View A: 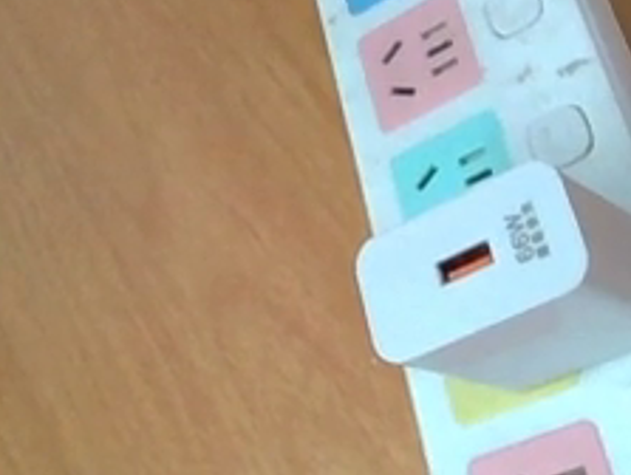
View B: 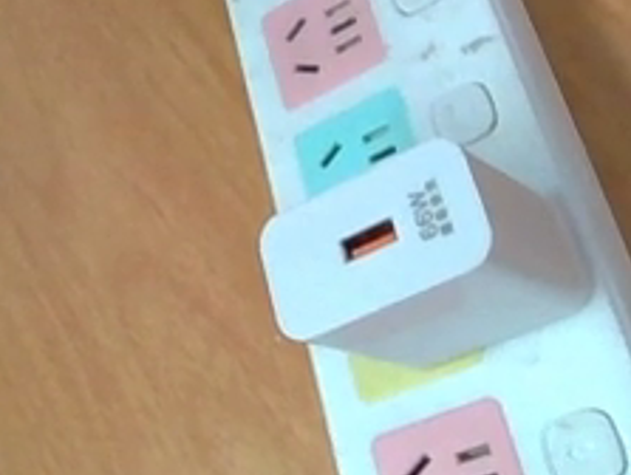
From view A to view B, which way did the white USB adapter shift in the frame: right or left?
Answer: left
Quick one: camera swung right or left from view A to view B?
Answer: right
